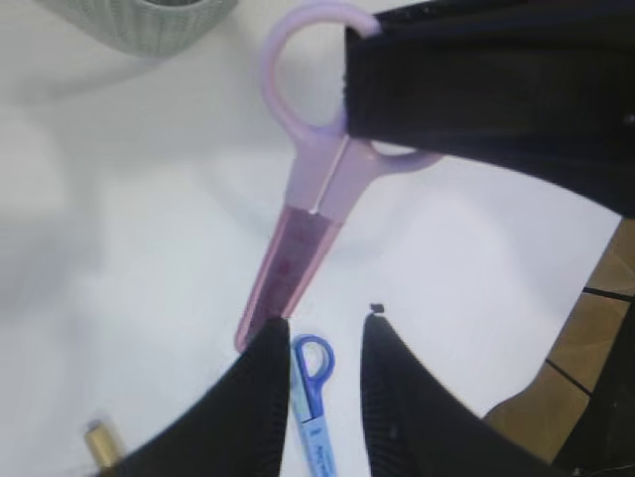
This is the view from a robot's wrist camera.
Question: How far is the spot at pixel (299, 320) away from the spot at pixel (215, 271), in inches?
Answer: 2.7 in

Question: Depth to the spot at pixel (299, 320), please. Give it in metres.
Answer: 0.353 m

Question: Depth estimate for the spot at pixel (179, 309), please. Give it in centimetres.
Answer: 32.6 cm

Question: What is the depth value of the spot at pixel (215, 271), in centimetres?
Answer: 33.7 cm

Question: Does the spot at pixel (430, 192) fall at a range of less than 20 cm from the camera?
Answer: nope

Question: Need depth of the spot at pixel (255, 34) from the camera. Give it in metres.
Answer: 0.370 m

